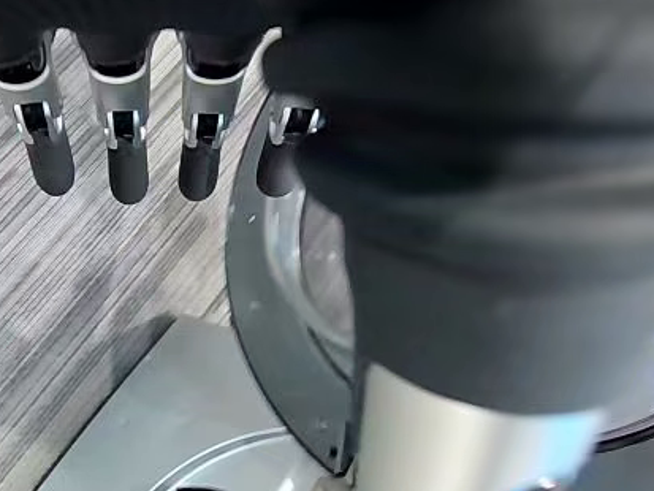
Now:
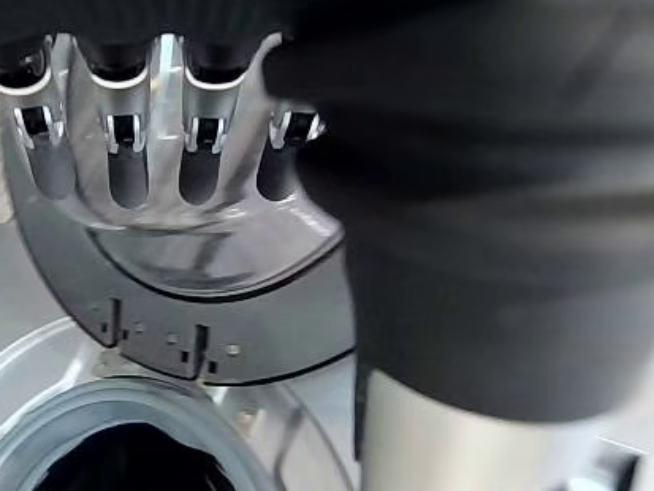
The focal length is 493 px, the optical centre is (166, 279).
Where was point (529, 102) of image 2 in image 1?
on the gripper
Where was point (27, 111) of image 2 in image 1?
on the gripper
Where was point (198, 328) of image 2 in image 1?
hidden
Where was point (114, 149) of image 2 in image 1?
on the gripper
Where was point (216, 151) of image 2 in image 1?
on the gripper
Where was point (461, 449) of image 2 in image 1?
on the gripper
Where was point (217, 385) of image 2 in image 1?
out of view
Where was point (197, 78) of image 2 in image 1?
on the gripper
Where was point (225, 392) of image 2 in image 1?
out of view
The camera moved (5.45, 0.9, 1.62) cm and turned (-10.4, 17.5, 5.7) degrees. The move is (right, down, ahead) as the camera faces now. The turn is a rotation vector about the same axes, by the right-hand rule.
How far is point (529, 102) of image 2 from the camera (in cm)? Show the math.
In image 1: it moves with the camera, so can't triangulate
Depth: about 4.7 cm
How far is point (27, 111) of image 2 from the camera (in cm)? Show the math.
In image 1: it moves with the camera, so can't triangulate
Depth: about 13.7 cm
